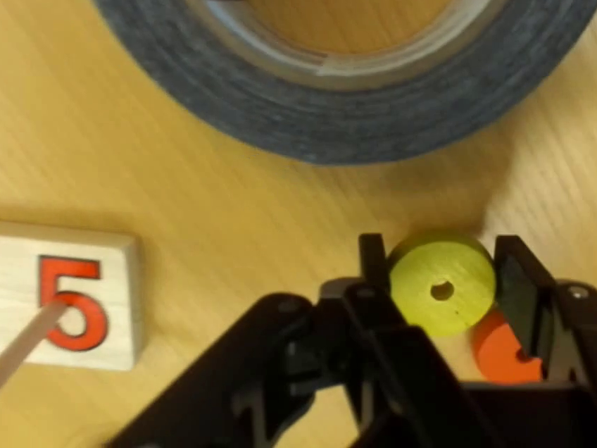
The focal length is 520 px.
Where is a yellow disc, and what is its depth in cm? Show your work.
Pixel: (440, 311)
Edges: (438, 230), (447, 336)
Size in the image = √((447 - 438)² + (336 - 230)²) = 106 px
True size ≈ 3.6 cm
Distance = focal length · true size / size in the image = 520 · 3.6 / 106 = 17.7 cm
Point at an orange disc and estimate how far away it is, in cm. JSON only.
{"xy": [501, 356], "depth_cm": 19.6}
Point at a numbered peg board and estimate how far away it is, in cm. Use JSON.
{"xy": [121, 278], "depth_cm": 18.5}
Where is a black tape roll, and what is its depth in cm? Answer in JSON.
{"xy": [331, 127], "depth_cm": 12.6}
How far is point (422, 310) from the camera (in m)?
0.167
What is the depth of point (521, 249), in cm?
15.2
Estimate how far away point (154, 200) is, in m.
0.186
